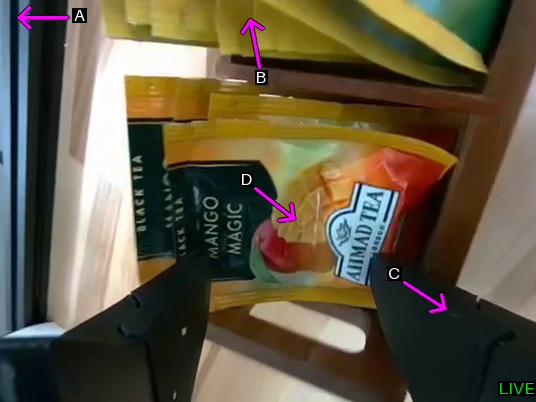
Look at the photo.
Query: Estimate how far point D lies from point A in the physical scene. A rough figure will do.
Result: 18cm
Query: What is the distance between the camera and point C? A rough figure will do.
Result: 7cm
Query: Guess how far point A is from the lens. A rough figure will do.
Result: 18cm
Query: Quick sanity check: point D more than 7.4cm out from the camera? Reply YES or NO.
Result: YES
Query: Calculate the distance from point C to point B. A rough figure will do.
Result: 8cm
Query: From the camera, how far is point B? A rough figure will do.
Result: 8cm
